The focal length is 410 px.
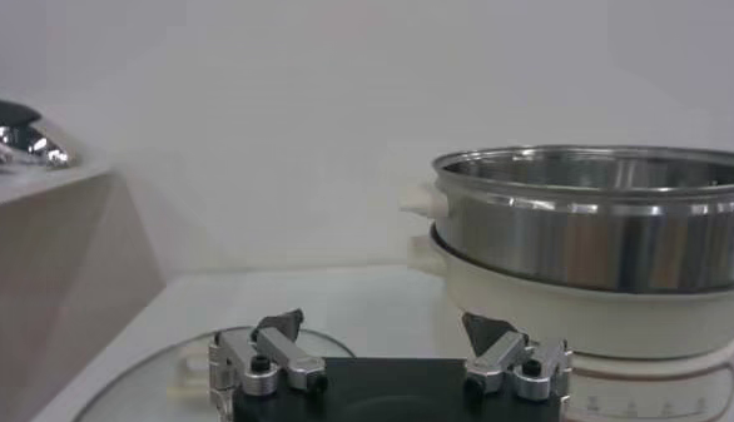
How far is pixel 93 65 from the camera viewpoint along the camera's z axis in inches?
25.63

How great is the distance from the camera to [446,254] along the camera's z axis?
395 mm

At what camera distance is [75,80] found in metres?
0.656

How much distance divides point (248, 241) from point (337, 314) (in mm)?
250

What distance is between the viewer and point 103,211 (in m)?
0.716

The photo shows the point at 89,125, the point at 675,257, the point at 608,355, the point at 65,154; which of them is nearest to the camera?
the point at 675,257

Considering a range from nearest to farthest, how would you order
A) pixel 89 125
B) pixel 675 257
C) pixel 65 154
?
pixel 675 257
pixel 65 154
pixel 89 125

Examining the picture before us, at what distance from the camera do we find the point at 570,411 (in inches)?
12.94

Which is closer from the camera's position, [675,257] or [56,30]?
[675,257]

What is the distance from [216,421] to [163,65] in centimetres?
53.6

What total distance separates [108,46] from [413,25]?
481 mm

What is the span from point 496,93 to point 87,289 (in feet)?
2.678

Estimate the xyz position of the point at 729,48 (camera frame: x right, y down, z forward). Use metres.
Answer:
(0.582, -0.261, 0.658)

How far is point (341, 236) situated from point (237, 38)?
0.366 m

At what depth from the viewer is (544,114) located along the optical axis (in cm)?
69.9

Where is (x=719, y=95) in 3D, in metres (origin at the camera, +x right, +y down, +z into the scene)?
(0.584, -0.190, 0.676)

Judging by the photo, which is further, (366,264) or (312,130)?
(366,264)

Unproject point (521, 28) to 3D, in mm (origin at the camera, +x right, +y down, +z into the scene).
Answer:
(251, -296, 667)

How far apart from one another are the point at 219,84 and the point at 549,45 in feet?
1.773

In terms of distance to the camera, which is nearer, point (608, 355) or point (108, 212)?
point (608, 355)

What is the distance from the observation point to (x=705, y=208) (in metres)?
0.277

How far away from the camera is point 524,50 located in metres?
0.675

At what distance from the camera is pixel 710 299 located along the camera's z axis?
28.9cm
